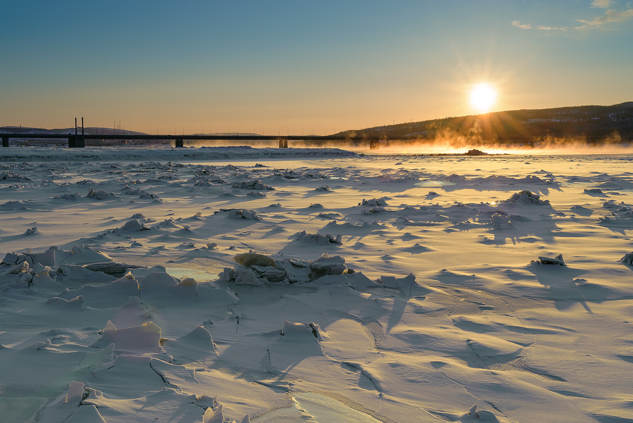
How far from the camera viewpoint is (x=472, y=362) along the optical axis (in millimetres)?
2324

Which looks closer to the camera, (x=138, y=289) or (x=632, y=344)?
(x=632, y=344)

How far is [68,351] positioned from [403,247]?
359cm

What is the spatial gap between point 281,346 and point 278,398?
532 millimetres

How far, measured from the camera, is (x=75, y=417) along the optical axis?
5.30 ft

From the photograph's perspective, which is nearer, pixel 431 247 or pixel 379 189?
pixel 431 247

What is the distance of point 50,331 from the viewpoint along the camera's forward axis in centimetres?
242

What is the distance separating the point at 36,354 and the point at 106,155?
32.4 meters

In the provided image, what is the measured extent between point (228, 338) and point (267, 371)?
0.47m

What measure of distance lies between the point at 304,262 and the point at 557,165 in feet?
67.0

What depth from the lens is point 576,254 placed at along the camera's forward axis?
4.52 metres

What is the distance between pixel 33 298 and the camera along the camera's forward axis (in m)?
3.06

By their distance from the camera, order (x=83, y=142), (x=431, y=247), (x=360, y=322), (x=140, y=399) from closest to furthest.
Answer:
(x=140, y=399) → (x=360, y=322) → (x=431, y=247) → (x=83, y=142)

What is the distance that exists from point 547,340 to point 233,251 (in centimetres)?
311

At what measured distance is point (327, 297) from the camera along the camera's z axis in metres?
3.36

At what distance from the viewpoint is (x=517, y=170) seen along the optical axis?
1744cm

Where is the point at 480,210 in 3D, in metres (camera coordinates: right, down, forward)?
(2.78, -0.03, 7.31)

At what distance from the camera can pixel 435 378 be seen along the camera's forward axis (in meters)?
2.15

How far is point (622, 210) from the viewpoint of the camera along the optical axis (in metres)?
6.98

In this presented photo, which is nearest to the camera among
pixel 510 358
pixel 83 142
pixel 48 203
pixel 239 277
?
pixel 510 358

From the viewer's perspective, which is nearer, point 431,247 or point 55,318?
point 55,318

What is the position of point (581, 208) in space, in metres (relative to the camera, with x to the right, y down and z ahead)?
(4.48, -0.05, 7.28)

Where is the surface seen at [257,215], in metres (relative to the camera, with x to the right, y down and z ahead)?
(-0.92, 0.06, 6.68)
